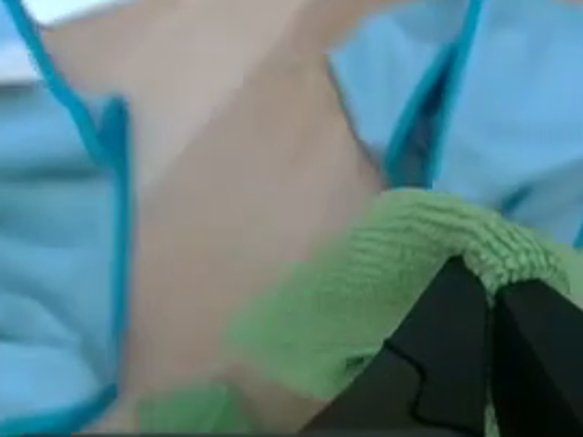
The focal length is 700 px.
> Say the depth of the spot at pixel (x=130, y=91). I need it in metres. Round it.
0.33
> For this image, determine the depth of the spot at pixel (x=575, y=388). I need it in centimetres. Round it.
6
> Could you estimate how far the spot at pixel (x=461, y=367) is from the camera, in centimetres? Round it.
7
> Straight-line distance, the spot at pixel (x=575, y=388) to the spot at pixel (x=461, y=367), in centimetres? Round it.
1
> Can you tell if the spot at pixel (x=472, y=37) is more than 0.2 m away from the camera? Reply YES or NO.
YES
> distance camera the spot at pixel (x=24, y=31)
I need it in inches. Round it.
12
